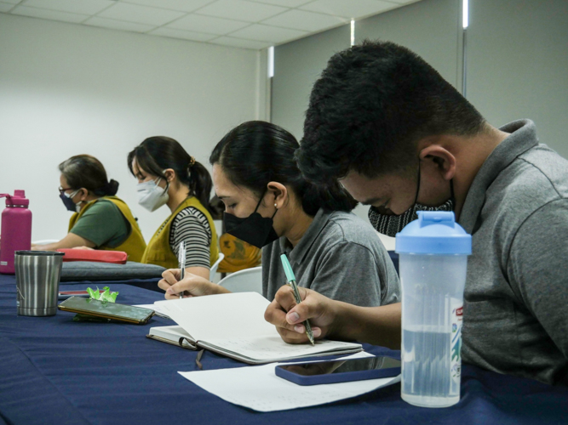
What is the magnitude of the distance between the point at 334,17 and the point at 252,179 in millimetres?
3963

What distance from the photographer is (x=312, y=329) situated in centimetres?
100

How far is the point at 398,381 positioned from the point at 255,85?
5.99 metres

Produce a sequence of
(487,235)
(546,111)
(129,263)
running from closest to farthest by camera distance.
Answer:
(487,235) → (129,263) → (546,111)

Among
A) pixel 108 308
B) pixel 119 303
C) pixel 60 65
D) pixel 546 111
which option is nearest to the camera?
pixel 108 308

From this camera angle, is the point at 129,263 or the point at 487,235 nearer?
the point at 487,235

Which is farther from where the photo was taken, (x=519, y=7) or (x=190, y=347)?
(x=519, y=7)

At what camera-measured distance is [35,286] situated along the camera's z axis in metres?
1.30

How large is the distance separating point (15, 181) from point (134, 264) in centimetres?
354

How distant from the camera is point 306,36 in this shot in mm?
5840

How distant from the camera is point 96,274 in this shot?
2023 mm

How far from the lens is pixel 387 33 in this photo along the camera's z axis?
4.99 m

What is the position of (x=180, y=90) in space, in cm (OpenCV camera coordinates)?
(-103, -122, 606)

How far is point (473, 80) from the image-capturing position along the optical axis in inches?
172

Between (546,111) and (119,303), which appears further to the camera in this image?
(546,111)

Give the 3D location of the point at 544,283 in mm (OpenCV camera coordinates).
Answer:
(312, 85, 729)

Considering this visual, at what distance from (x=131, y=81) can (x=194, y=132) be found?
78cm

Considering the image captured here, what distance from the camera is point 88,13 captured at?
17.0ft

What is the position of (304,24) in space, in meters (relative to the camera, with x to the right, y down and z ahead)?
(0.18, -1.66, 5.37)

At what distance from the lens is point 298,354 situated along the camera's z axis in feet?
2.97

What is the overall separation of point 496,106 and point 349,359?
3728 millimetres

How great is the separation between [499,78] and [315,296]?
3.62m

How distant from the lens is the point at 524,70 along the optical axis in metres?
4.00
